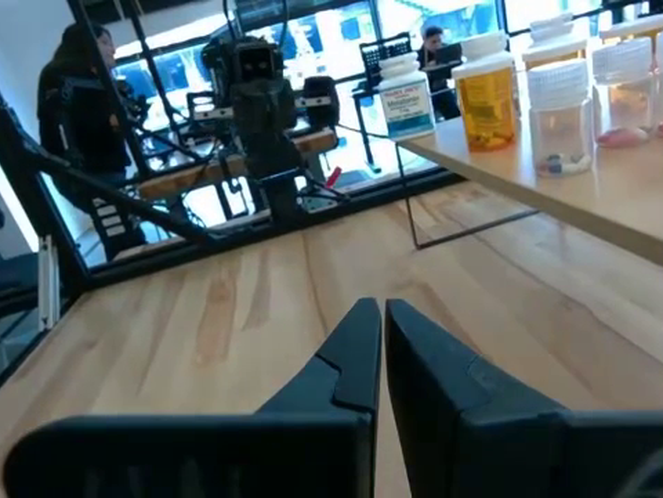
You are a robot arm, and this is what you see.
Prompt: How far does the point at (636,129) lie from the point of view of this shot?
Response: 0.270 m

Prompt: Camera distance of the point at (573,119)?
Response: 0.247 m

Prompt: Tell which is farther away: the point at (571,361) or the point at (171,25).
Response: the point at (171,25)

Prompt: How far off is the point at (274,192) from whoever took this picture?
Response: 0.739 m

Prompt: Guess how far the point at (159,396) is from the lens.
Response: 0.420 m

